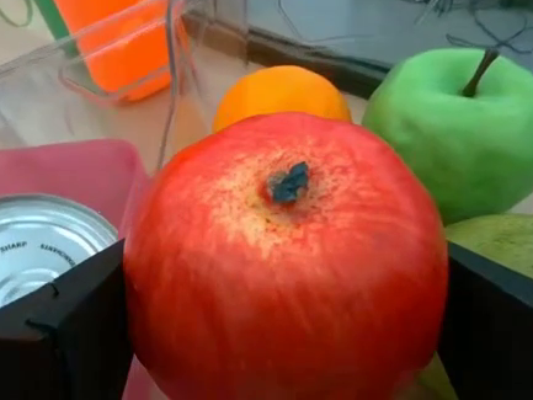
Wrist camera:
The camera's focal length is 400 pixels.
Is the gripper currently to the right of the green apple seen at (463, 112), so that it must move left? no
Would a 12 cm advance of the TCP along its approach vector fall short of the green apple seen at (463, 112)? no
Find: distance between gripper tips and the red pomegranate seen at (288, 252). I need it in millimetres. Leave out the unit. 43
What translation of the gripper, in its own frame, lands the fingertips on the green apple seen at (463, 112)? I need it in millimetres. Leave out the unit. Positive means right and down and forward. 74, -27, 54
